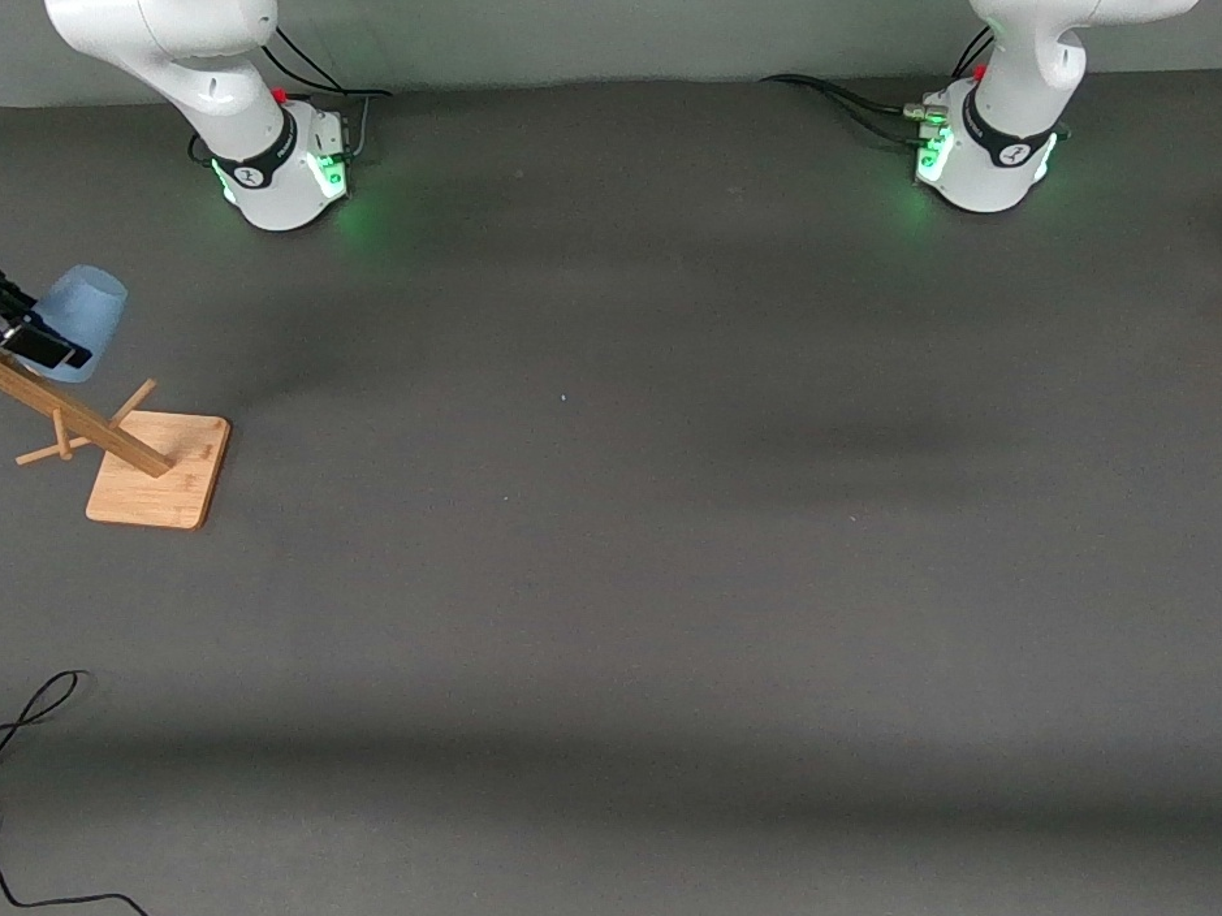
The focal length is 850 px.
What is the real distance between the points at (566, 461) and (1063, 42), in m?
0.781
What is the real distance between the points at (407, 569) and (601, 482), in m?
0.272
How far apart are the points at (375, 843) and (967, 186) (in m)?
1.151
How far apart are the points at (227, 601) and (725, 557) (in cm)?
62.9
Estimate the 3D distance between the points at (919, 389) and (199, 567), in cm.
96.8
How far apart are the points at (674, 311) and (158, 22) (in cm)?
69.6
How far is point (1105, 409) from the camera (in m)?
1.110
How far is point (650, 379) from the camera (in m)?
1.158
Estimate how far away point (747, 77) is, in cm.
133.4
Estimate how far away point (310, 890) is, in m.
0.954
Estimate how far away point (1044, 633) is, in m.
1.014
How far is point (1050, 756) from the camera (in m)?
0.965
